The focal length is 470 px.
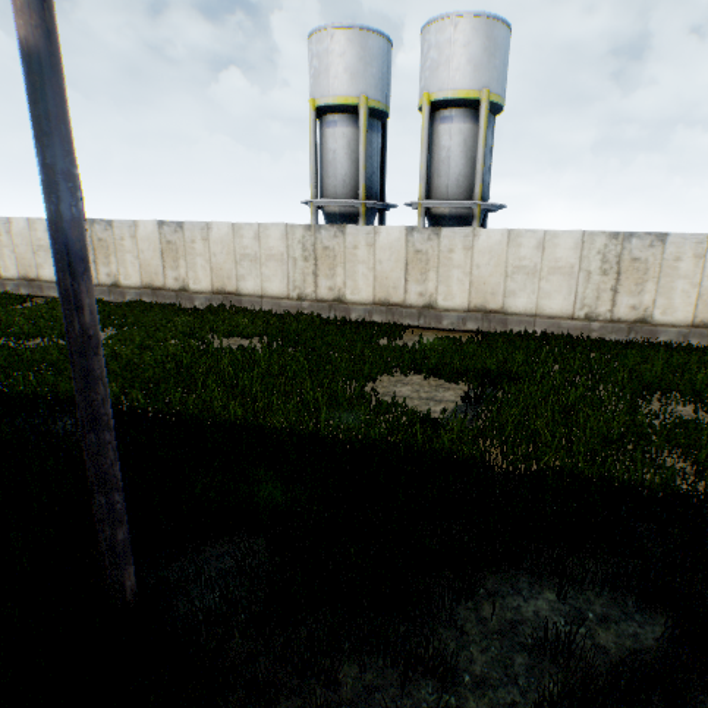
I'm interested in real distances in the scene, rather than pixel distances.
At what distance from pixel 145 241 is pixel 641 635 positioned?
2245 cm

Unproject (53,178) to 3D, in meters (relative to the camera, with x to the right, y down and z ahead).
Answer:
(-1.89, -1.11, 3.21)

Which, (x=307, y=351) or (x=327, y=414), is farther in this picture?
(x=307, y=351)

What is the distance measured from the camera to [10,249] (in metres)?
24.6

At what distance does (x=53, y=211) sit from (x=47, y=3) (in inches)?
46.6

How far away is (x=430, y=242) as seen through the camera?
56.0 ft

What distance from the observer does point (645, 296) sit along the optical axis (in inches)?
584

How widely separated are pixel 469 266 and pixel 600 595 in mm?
13745

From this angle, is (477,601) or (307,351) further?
(307,351)

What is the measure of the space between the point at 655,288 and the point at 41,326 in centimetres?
1972

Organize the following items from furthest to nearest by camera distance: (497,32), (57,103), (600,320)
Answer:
(497,32) → (600,320) → (57,103)

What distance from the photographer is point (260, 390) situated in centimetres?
959

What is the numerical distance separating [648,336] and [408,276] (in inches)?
338

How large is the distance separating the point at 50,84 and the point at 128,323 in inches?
605

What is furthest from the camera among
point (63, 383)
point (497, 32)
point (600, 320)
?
point (497, 32)

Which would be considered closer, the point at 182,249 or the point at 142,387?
the point at 142,387

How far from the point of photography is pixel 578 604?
4.17 m

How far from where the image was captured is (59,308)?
19339 mm

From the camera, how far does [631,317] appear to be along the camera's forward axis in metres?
15.1

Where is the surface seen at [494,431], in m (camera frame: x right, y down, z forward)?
(2.55, 1.40, 8.23)

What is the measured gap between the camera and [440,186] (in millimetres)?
22494

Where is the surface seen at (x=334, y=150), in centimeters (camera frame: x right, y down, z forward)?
(-87, -1011, 2396)

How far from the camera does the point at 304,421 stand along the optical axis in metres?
8.28
